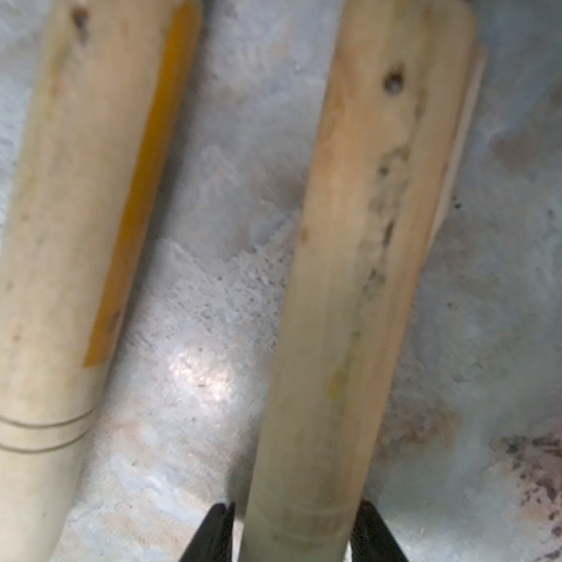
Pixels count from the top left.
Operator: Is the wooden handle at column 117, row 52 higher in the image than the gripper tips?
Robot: Yes.
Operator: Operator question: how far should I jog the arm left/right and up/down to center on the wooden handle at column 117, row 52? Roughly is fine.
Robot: Left: 1 in, then up: 4 in.
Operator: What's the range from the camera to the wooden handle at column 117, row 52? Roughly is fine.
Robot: Approximately 2 in.
